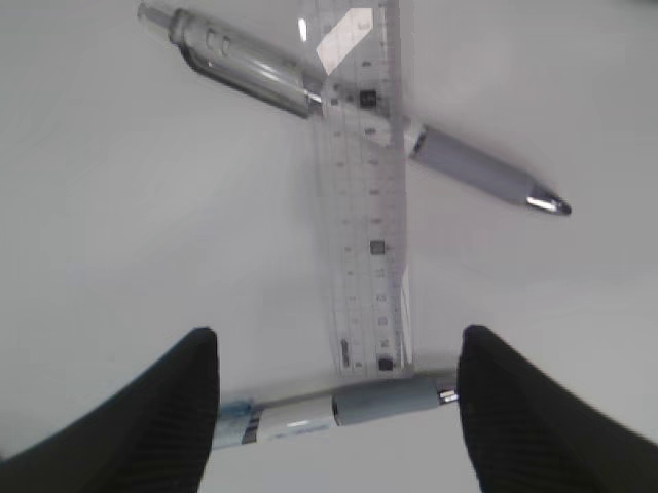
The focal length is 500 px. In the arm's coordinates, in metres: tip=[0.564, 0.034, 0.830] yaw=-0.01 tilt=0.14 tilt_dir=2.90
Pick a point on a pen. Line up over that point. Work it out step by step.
Pen: pixel (222, 53)
Going straight down, the gripper lands at: (360, 266)
Gap right in the image ≈ -0.043 m
Gap up in the image ≈ 0.070 m
Image right, in the arm's axes = (cos(yaw), sin(yaw)) = (cos(-0.01), sin(-0.01)) = (1.000, -0.010)
Image up, in the arm's axes = (-sin(yaw), cos(yaw)) = (0.010, 1.000)
Move = gap right × image right + gap up × image up = -0.043 × (1.000, -0.010) + 0.070 × (0.010, 1.000) = (-0.042, 0.070) m
Goal = tip + move = (0.564, 0.034) + (-0.042, 0.070) = (0.522, 0.104) m
Distance to move = √((-0.042)² + 0.070²) = 0.082 m
Lined up to begin with (within 0.02 m)? 0.082 ≥ 0.02, so no
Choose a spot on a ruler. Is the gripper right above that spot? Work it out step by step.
Ruler: pixel (353, 36)
Going straight down, the gripper lands at: (360, 266)
Gap right in the image ≈ -0.005 m
Gap up in the image ≈ 0.075 m
Image right, in the arm's axes = (cos(yaw), sin(yaw)) = (cos(-0.01), sin(-0.01)) = (1.000, -0.010)
Image up, in the arm's axes = (-sin(yaw), cos(yaw)) = (0.010, 1.000)
Move = gap right × image right + gap up × image up = -0.005 × (1.000, -0.010) + 0.075 × (0.010, 1.000) = (-0.004, 0.075) m
Goal = tip + move = (0.564, 0.034) + (-0.004, 0.075) = (0.560, 0.109) m
Distance to move = √((-0.004)² + 0.075²) = 0.075 m
Lined up (within 0.02 m)? 0.075 ≥ 0.02, so no
